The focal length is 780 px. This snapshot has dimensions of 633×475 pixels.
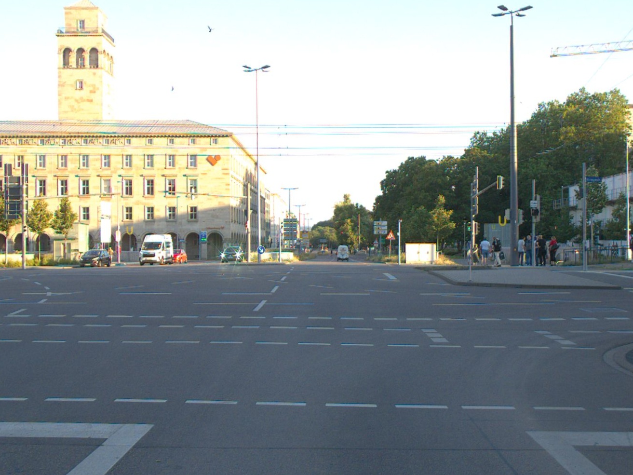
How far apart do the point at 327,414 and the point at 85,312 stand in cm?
1123

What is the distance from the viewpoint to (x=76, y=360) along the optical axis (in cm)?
1027

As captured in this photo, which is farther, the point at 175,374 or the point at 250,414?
the point at 175,374

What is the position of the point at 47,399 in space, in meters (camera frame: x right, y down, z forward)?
(-2.66, 1.53, 7.79)

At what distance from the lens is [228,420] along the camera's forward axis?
7108mm

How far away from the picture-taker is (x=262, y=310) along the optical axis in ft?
58.5

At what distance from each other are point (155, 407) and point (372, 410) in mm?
2070

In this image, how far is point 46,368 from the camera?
971cm

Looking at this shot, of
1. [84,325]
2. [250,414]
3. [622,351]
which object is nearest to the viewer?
[250,414]

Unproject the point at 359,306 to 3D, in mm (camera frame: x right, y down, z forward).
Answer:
(1053, 1583, 18764)

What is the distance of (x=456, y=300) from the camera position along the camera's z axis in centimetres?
2024

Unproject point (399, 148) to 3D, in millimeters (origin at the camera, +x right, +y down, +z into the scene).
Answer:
(3879, -3974, 36406)

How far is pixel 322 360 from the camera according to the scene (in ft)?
34.9

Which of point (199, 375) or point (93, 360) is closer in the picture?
point (199, 375)

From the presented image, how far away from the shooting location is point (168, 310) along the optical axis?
17678mm

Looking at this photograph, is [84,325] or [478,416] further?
[84,325]

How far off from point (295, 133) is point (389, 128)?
5.15 m

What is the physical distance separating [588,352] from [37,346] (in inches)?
325

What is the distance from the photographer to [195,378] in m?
9.03

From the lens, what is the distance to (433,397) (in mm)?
8136

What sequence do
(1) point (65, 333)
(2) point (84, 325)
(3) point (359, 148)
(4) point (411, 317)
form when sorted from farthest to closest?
(3) point (359, 148), (4) point (411, 317), (2) point (84, 325), (1) point (65, 333)

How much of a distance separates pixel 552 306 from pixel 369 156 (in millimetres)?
21769

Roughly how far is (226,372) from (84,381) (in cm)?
164
